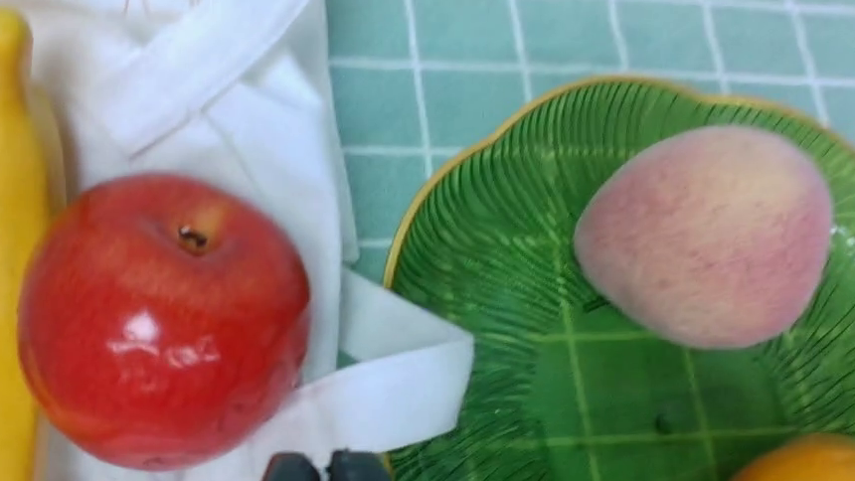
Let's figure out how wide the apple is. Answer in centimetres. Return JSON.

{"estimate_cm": 7.3}

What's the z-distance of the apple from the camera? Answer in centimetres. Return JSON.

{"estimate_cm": 21.1}

